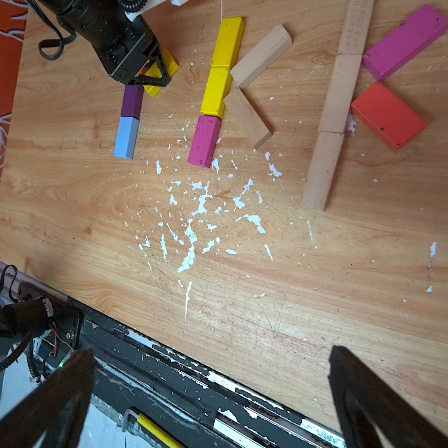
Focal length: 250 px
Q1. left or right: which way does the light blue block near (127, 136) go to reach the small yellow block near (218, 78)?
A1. Right.

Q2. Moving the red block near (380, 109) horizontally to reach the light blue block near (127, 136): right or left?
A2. Left.

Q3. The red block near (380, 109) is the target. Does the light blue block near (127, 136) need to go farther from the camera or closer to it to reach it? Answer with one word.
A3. Closer.

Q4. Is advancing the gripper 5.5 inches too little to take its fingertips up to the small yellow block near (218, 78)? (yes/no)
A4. Yes.

